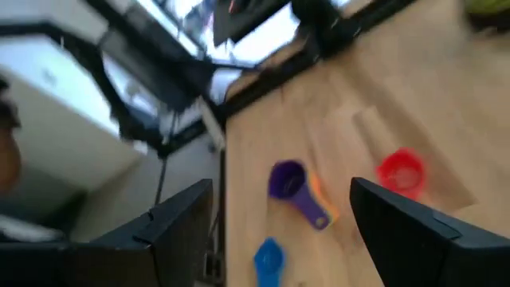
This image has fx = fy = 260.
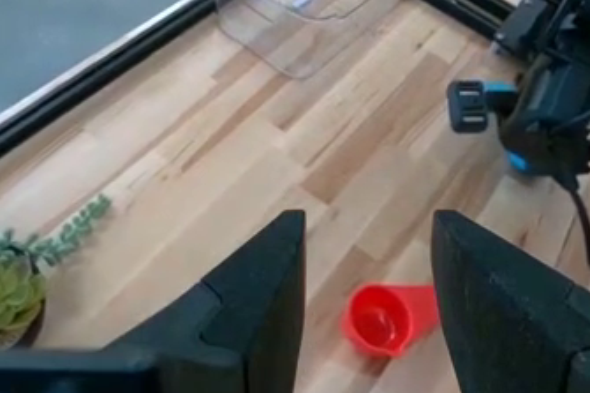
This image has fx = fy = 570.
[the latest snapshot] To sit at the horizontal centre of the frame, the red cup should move left.
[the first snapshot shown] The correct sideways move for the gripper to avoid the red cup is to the left.
